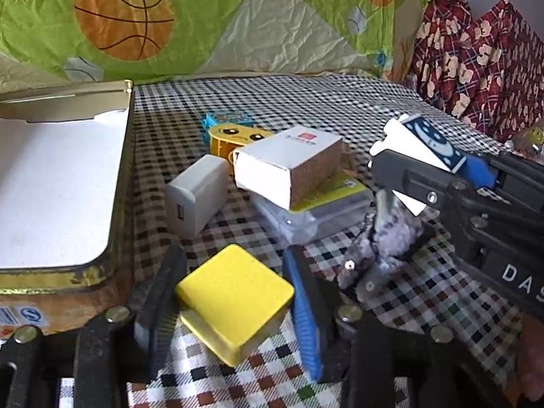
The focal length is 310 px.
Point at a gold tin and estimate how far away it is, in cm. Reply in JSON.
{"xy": [93, 284], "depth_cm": 10.3}
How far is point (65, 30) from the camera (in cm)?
37.2
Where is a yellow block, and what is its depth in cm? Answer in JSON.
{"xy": [235, 302], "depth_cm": 9.0}
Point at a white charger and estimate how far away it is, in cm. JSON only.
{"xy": [198, 191], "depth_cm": 17.8}
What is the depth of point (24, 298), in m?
0.097
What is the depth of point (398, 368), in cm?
6.1
